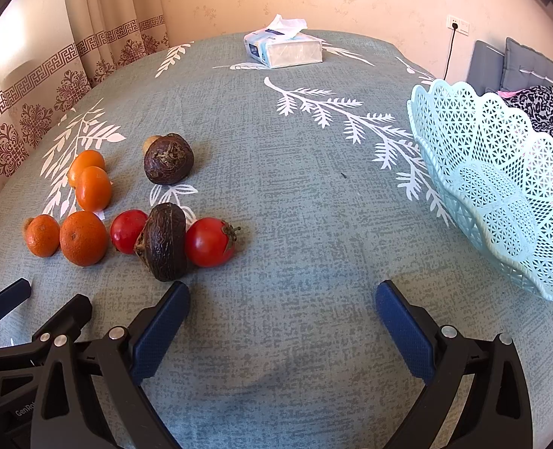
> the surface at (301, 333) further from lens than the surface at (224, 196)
No.
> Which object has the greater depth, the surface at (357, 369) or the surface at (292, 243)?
The surface at (292, 243) sits farther back.
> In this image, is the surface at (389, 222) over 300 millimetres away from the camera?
No.
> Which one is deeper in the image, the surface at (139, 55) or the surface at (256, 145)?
The surface at (139, 55) is further.
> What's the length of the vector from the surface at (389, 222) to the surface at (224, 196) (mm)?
The distance is about 108 millimetres.
